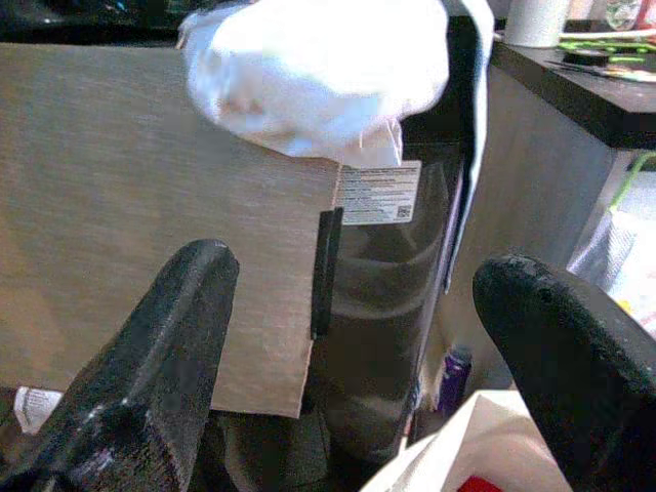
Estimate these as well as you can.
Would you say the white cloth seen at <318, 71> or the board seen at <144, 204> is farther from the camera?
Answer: board
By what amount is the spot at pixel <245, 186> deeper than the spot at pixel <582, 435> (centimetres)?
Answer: 22.1
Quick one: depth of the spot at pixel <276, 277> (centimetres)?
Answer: 33.4
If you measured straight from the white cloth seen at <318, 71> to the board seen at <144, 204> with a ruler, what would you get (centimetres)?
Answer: 16.6
